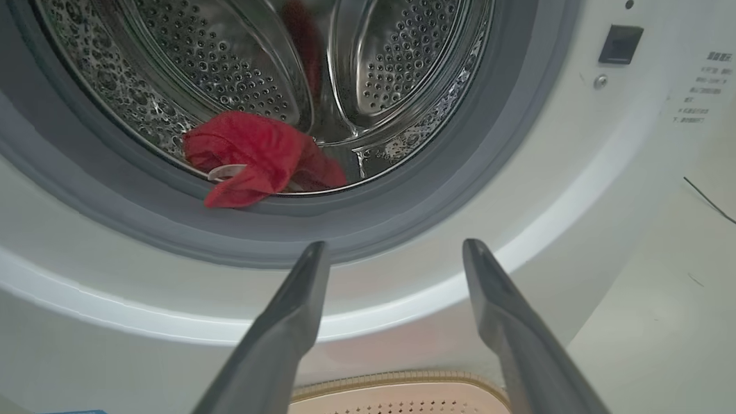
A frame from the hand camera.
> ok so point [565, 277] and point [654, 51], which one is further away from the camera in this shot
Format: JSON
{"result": "point [565, 277]"}
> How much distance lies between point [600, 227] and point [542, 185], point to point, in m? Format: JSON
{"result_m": 0.061}
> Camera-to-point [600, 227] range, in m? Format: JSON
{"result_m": 0.235}
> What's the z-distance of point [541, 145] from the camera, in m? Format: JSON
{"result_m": 0.204}
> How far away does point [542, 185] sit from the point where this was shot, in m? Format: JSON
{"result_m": 0.223}
